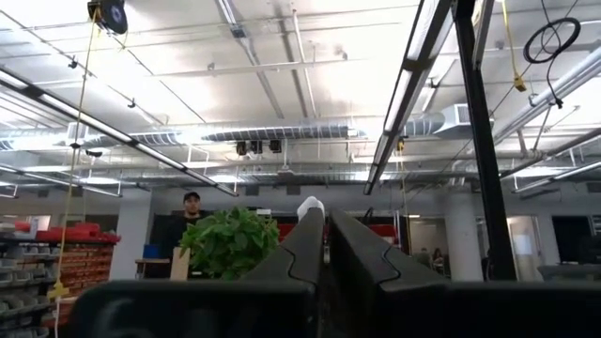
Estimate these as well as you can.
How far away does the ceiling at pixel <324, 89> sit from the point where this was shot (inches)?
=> It's about 113.4 inches away.
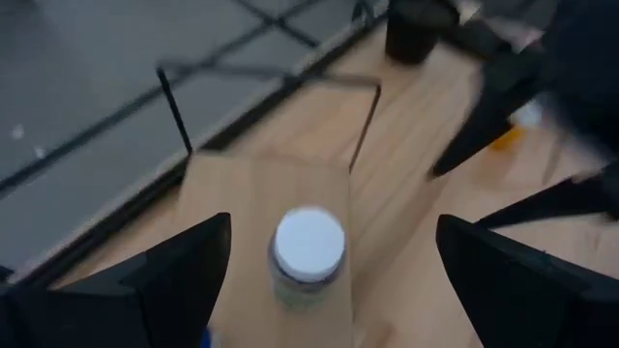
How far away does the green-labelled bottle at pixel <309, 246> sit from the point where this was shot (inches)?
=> It's about 8.7 inches away.
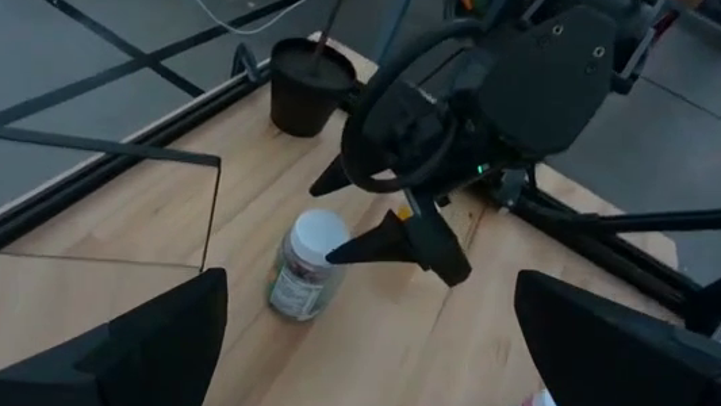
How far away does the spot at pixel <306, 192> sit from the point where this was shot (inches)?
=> It's about 22.3 inches away.
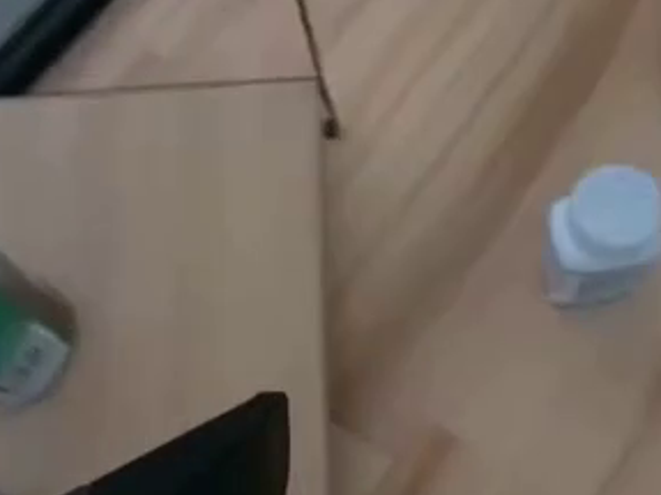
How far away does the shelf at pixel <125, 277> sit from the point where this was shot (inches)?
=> It's about 14.5 inches away.
